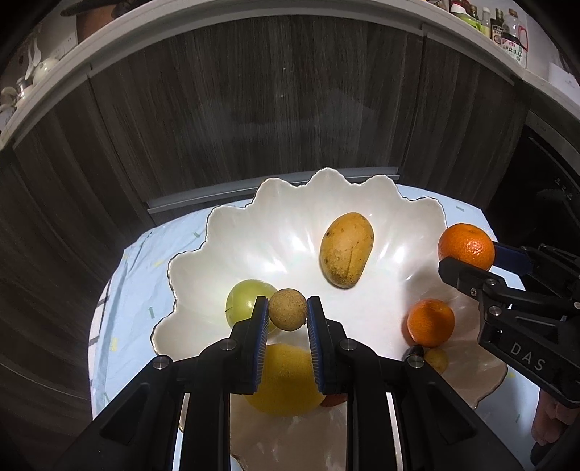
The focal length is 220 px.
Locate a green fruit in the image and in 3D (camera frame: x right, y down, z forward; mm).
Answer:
(243, 302), at (-32, 41, 158)

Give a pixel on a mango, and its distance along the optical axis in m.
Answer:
[346, 250], 0.198 m

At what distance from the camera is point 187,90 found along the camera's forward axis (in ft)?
0.872

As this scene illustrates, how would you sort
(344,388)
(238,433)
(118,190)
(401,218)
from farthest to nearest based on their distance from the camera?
1. (118,190)
2. (401,218)
3. (238,433)
4. (344,388)

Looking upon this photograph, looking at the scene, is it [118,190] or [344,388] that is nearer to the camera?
[344,388]

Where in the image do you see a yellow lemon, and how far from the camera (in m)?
[286,380], 0.118 m

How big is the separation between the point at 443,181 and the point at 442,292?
45.8 cm

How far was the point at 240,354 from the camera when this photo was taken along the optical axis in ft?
0.242

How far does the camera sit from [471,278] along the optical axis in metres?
0.096

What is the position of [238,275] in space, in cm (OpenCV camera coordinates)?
(-4.6, 2.8, 20.4)

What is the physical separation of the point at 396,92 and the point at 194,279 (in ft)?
1.435

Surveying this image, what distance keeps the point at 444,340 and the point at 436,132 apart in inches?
17.55

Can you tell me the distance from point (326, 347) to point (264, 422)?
0.373 ft

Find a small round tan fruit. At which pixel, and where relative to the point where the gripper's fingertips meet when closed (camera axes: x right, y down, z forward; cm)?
(288, 309), offset (0.1, -0.2, -2.1)

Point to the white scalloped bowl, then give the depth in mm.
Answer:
[282,216], 225 mm

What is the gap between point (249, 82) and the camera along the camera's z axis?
0.911ft

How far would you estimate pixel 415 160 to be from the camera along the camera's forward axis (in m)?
0.424

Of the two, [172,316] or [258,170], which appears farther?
[258,170]

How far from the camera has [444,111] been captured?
0.319 meters

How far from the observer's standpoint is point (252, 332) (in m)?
0.087

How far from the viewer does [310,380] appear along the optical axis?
121mm

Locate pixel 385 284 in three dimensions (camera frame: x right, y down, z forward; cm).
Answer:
(10.0, 4.0, 21.0)
